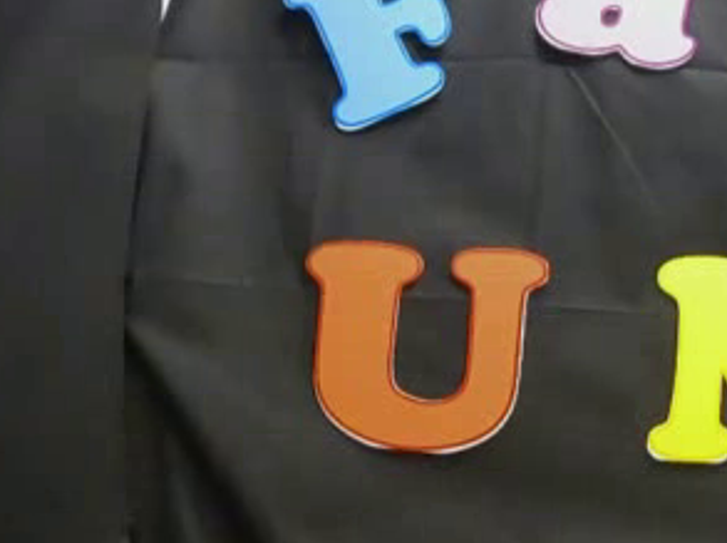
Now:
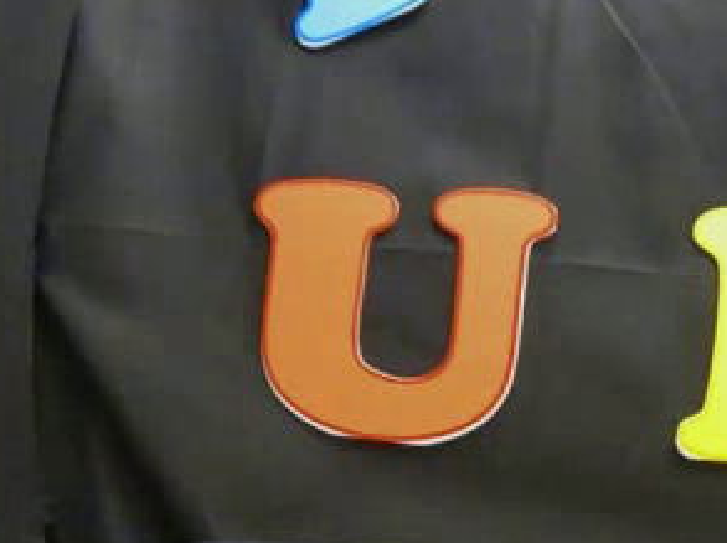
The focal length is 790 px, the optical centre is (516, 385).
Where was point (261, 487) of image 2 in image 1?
[314, 491]
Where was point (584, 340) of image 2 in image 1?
[572, 367]
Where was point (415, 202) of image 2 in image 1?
[435, 259]
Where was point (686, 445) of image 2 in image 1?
[655, 449]
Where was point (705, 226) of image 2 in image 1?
[667, 273]
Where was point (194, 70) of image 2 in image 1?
[249, 149]
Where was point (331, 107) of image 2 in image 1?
[364, 180]
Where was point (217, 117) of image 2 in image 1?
[269, 187]
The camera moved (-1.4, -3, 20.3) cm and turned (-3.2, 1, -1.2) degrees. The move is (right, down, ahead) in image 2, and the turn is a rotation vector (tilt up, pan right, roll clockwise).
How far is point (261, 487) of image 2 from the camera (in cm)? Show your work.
Match in image 1: (314, 491)
Lens distortion: too large to triangulate
Depth ≈ 81.7 cm
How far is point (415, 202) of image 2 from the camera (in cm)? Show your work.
Match in image 1: (435, 259)
Lens distortion: too large to triangulate
Depth ≈ 81.6 cm
